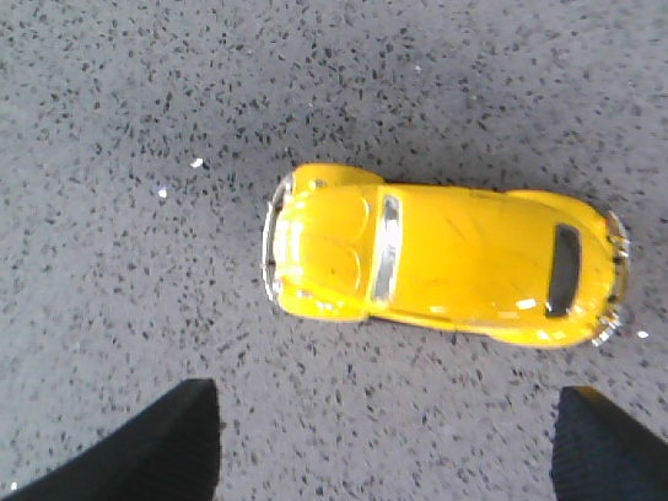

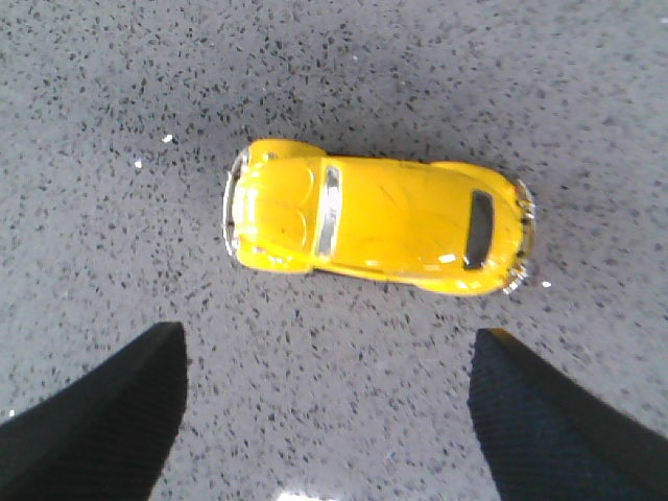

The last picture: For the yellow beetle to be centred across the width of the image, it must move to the left.
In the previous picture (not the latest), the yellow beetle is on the right.
